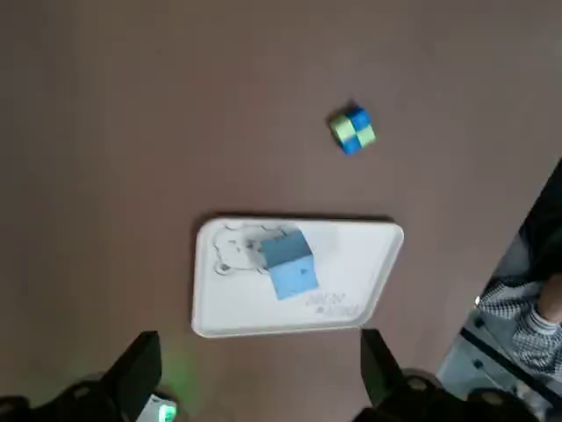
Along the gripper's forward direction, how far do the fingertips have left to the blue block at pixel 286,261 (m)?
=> 0.281 m or so.
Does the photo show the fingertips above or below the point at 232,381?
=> The fingertips appear above the point at 232,381 in the photo.
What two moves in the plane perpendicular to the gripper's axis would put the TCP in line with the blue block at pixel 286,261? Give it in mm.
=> Move 13 mm to the right and 41 mm down.
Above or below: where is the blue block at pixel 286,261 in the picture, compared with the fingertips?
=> In the picture, the blue block at pixel 286,261 is above the fingertips.
